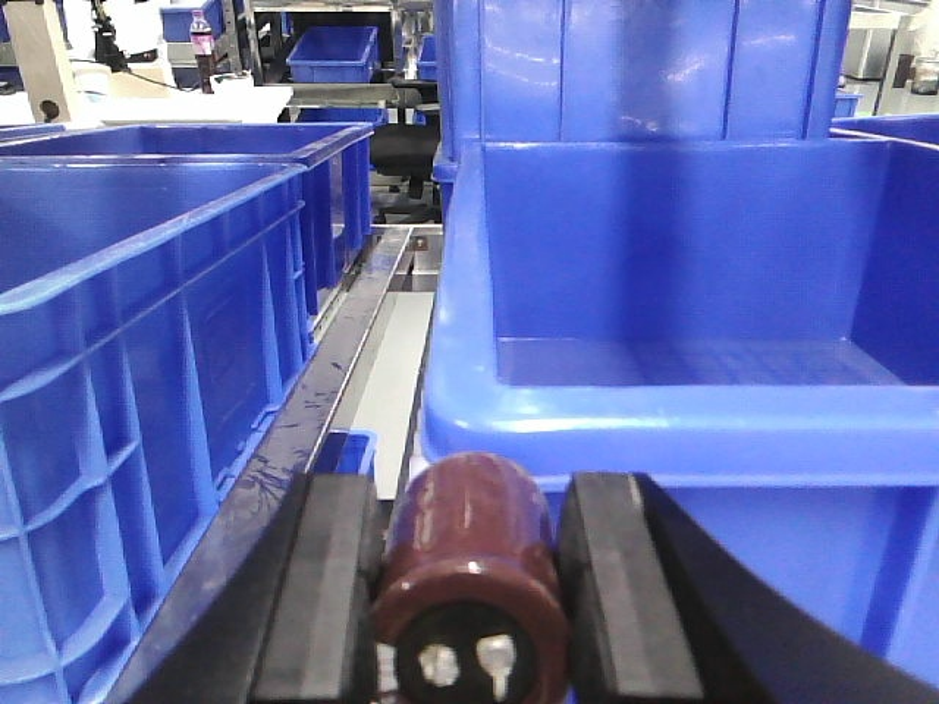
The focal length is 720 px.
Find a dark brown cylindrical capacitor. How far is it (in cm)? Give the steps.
Location: (467, 612)
Edge pixels: (382, 578), (556, 578)
Size in pixels = 556 − 382 = 174 px
True size ≈ 2.3 cm
Distance from the camera = focal length × true size ÷ size in pixels = 720 × 2.3 ÷ 174 = 9.5 cm
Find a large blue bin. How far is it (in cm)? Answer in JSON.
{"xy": [154, 311], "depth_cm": 32.0}
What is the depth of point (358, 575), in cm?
8.6
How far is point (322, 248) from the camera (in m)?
0.749
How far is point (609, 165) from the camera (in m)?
0.569
